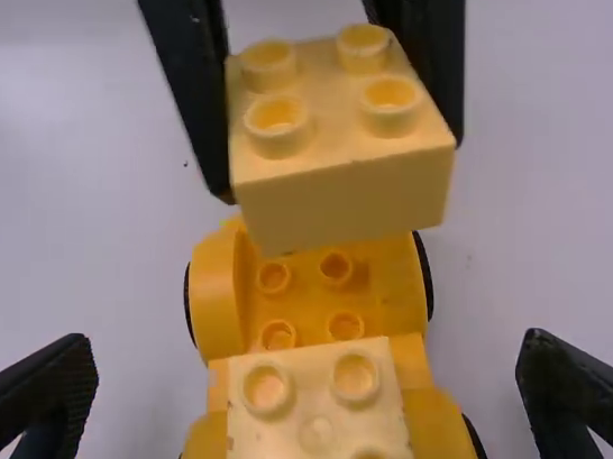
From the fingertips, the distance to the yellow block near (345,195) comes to 4.6 centimetres.
